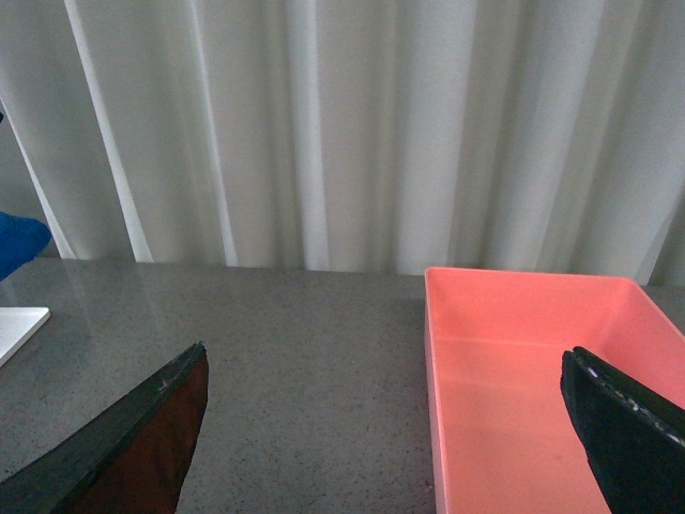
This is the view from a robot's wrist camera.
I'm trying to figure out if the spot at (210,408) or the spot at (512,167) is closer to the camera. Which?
The spot at (210,408)
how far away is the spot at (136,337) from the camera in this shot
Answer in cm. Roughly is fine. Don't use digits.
Fifty-seven centimetres
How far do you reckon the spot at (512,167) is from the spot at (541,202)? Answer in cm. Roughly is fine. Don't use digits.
Seven centimetres
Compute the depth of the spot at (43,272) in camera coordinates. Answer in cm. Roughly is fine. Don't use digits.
Seventy-two centimetres
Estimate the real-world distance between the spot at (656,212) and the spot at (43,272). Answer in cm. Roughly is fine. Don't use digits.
Ninety-seven centimetres
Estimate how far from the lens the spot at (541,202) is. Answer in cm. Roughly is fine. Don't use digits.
Sixty-one centimetres
